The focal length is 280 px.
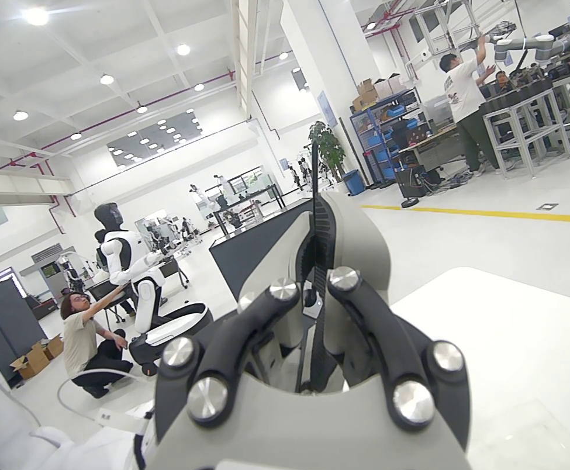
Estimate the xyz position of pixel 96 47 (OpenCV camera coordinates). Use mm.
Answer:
(-2809, -2767, 3924)

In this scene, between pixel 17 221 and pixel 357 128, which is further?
pixel 17 221

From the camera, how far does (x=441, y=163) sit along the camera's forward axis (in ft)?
12.295

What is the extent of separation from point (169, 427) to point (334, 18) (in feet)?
17.221

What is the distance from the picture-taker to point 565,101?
2.512 m

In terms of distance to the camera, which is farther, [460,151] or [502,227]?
[460,151]

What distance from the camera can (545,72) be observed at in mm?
2486

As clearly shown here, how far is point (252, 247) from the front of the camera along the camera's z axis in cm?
181.9

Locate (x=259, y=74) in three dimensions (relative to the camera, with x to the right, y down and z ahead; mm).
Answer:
(-527, -3761, 6240)

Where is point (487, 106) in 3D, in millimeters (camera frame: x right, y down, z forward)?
(2290, -1438, 2801)

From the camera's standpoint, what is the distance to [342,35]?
3.981 meters

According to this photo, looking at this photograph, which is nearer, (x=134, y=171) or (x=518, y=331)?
(x=518, y=331)

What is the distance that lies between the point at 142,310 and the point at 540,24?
6930 mm

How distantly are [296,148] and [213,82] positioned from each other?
2.571 m

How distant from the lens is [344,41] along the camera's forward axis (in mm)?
3988

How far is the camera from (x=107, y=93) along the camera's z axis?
5031mm

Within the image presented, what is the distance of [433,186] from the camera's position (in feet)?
12.075

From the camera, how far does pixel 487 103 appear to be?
2773mm

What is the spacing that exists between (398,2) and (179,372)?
306.38 inches

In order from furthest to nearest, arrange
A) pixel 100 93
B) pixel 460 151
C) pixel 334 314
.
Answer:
pixel 100 93 → pixel 460 151 → pixel 334 314

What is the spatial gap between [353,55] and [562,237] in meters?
3.764

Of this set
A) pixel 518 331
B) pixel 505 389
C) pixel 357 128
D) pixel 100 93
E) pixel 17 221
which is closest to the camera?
pixel 505 389

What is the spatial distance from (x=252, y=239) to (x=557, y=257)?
72.96 inches
